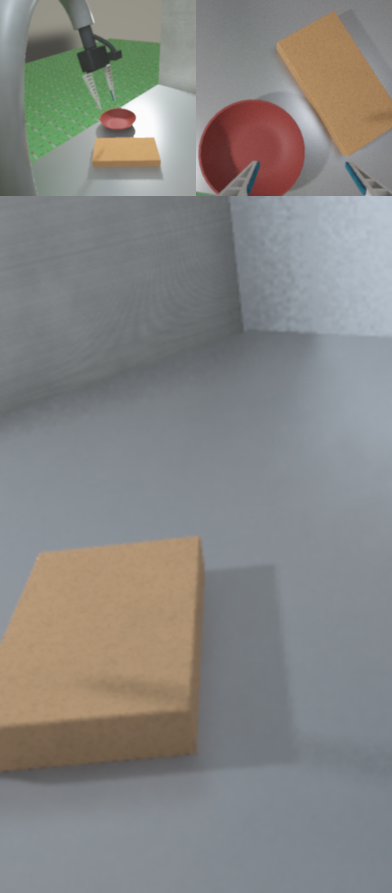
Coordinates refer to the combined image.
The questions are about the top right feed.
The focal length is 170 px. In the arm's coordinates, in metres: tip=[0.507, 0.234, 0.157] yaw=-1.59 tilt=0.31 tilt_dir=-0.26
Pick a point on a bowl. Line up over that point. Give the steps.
Bowl: pixel (249, 142)
Going straight down, the gripper lands at: (292, 151)
Error right in the picture: about -0.061 m
Error up in the picture: about 0.012 m
Picture right, in the arm's axes = (cos(yaw), sin(yaw)) = (cos(-1.59), sin(-1.59)) = (-0.019, -1.000)
Picture up, in the arm's axes = (-sin(yaw), cos(yaw)) = (1.000, -0.019)
Move = error right * picture right + error up * picture up = -0.061 * (-0.019, -1.000) + 0.012 * (1.000, -0.019) = (0.013, 0.061) m
New position = tip + move = (0.507, 0.234) + (0.013, 0.061) = (0.520, 0.295) m
Distance to move = sqrt(0.013^2 + 0.061^2) = 0.062 m
Lined up already (within 0.02 m)? 0.062 >= 0.02, so no
